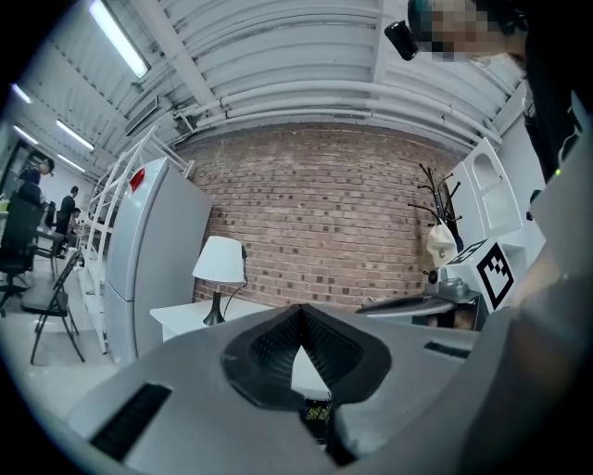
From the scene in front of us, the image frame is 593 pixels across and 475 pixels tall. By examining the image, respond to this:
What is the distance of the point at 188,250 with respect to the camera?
885 mm

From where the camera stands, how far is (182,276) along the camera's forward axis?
0.826 meters

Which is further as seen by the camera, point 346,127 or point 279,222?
point 346,127

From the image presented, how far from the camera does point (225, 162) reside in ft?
4.267

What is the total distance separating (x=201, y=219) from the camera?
98.6 cm

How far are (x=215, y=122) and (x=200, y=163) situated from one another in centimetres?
53.3

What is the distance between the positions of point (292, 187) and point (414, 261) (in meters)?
1.088

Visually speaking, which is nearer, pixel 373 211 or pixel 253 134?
pixel 373 211

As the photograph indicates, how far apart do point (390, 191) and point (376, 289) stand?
2.511 feet

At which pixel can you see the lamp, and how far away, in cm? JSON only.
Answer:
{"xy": [220, 262], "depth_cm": 47.8}

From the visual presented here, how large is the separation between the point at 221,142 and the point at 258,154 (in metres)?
0.682

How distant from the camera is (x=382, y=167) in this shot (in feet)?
3.409

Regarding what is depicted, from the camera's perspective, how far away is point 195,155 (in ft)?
4.781

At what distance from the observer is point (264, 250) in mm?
1000

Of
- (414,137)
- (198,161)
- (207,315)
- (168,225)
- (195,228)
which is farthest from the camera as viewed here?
(198,161)

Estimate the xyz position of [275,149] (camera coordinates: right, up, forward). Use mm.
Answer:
(-222, 856, 1238)

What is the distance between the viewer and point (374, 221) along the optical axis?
942 mm

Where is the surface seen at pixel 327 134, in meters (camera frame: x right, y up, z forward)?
(0.293, 1.021, 1.207)
